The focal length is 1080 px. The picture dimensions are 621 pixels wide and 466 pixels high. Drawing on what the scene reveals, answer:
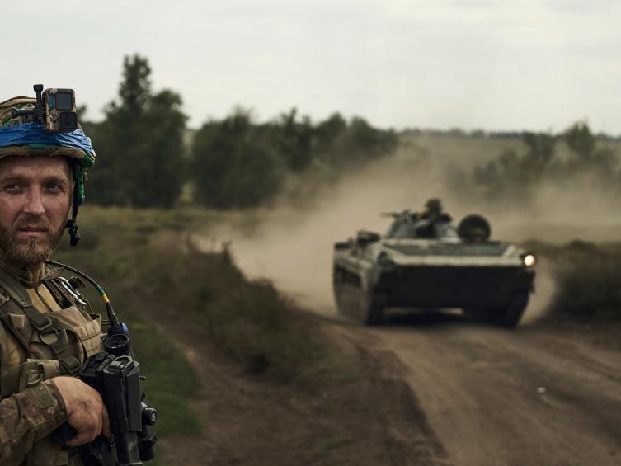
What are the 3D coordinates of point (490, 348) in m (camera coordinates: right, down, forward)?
(2.44, 1.57, 14.80)

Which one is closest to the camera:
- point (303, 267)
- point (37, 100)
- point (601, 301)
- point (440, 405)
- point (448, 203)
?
point (37, 100)

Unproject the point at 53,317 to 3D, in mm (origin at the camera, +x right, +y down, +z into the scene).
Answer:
(-698, 231, 2889)

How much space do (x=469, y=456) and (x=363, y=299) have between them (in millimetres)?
8508

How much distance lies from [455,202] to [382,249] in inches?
1314

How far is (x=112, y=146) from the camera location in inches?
2473

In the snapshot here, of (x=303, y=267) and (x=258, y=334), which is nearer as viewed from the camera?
(x=258, y=334)

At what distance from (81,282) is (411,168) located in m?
46.4

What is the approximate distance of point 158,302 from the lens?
20114 mm

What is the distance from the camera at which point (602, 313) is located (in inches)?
681

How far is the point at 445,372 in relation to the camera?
513 inches

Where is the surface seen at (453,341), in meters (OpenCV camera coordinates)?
(2.05, 1.56, 15.55)

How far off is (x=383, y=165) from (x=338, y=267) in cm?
3539

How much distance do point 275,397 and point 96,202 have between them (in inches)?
2120

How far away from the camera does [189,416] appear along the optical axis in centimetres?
1112

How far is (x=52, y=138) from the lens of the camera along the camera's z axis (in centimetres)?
288

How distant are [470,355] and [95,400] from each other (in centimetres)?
1197

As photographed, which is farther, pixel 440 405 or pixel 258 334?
pixel 258 334

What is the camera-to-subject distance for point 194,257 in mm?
22629

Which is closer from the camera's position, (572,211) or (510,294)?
(510,294)

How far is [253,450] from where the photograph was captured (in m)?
10.2

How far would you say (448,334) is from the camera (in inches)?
644

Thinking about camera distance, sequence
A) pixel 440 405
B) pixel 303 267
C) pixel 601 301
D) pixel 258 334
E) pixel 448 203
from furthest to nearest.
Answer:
pixel 448 203 > pixel 303 267 > pixel 601 301 > pixel 258 334 > pixel 440 405
